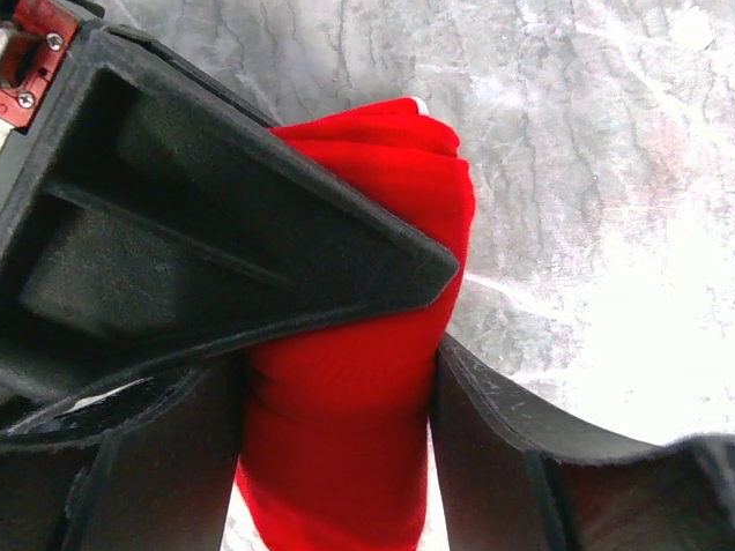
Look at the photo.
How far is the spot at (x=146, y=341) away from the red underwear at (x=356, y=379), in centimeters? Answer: About 4.7 centimeters.
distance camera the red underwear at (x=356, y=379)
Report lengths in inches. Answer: Around 4.6 inches.
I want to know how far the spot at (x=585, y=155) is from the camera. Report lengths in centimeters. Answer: I'd estimate 13.7 centimeters.
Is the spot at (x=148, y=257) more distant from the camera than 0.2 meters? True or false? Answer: False
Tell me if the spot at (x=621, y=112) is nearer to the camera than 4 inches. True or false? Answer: False
